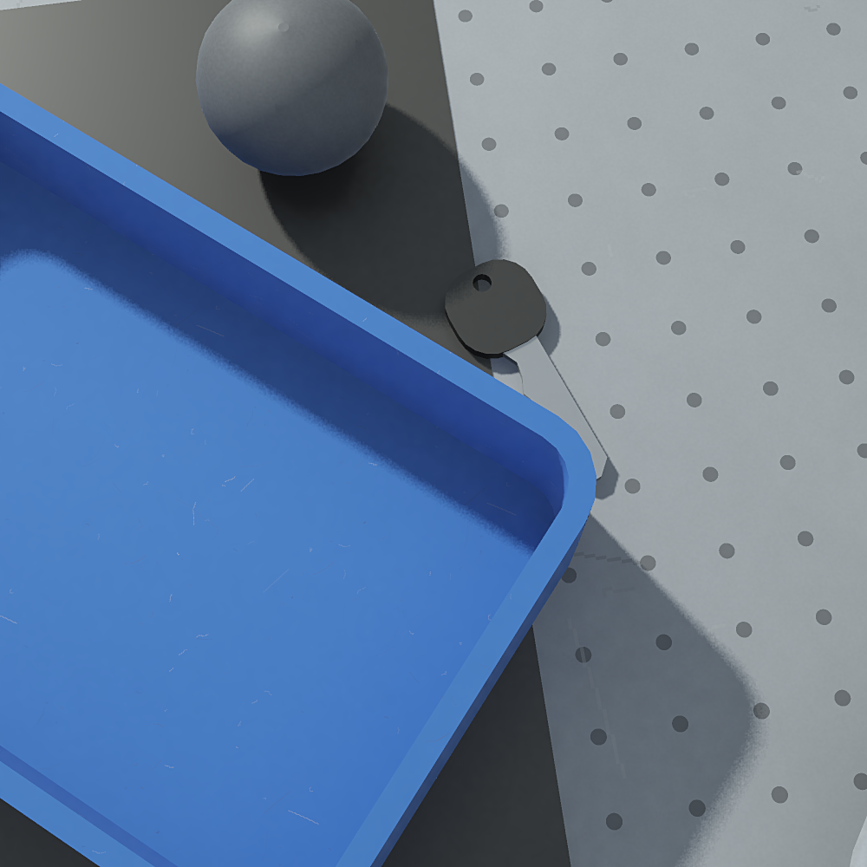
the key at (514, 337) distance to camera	32.4 cm.
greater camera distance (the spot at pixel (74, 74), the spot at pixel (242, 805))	The spot at pixel (74, 74).
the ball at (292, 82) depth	30.4 cm.
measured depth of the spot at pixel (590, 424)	32.2 cm.
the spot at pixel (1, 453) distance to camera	31.7 cm.
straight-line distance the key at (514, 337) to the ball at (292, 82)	6.9 cm.
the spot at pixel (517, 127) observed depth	34.2 cm.
